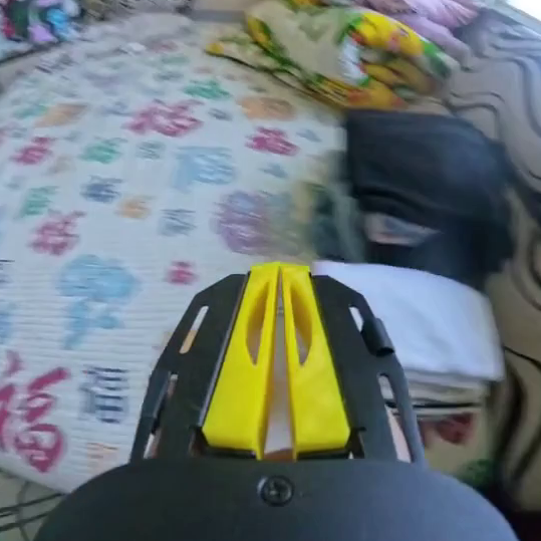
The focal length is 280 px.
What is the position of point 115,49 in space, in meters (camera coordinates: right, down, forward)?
(-0.635, -0.890, 0.834)

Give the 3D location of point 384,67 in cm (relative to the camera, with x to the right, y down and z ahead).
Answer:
(28.0, -50.4, 55.8)

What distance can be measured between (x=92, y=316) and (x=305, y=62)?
750 millimetres

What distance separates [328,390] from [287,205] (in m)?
0.444

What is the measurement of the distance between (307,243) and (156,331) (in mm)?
263

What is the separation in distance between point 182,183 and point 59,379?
0.371 m

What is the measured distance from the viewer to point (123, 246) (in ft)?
1.310

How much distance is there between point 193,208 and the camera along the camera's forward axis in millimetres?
455

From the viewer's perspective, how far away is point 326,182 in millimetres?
534

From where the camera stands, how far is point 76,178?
462mm

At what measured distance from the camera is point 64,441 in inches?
9.90

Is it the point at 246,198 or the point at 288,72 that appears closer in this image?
the point at 246,198

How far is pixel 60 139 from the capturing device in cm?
52.3

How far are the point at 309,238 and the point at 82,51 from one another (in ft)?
4.250

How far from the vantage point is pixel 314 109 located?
693 millimetres

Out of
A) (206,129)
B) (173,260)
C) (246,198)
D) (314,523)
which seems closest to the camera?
(314,523)

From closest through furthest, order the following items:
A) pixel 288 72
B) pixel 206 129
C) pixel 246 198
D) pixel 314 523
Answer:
pixel 314 523
pixel 246 198
pixel 206 129
pixel 288 72

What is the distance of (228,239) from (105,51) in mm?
1110

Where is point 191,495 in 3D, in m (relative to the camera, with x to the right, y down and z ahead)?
(-0.016, 0.043, 0.042)

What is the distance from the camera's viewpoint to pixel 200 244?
419mm

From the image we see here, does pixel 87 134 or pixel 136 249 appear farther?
pixel 87 134

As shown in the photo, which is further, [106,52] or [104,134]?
[106,52]

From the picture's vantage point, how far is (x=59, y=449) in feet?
0.802
